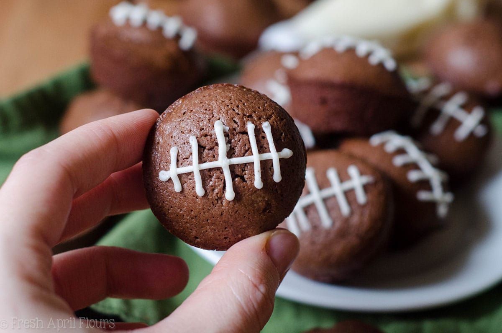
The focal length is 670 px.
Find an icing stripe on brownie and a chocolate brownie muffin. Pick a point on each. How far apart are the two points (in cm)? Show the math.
Icing stripe on brownie: pixel (226, 160), depth ≈ 18.6 cm
Chocolate brownie muffin: pixel (223, 165), depth ≈ 18.6 cm
Difference across the image ≈ 0.2 cm
Depth difference = 18.6 − 18.6 = 0.0 cm
Distance = √(difference across the image² + depth difference²) = √(0.2² + 0.0²) = 0.2 cm
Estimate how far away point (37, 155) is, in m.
0.17
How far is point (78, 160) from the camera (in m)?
0.18
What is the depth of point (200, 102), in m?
0.20
